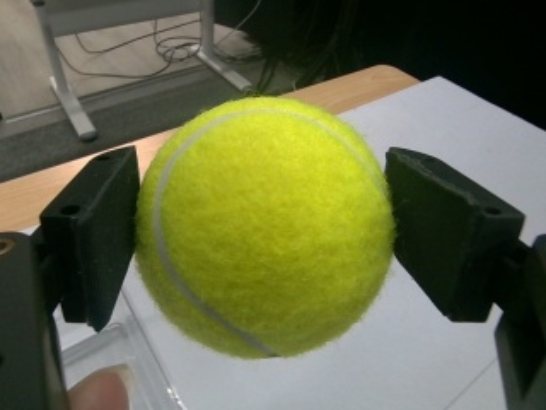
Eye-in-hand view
Give me the width of the tennis ball, please. No need to be exact.
about 7 centimetres
Tell me the distance from the viewpoint to the tennis ball. No need to be exact.
about 8 centimetres
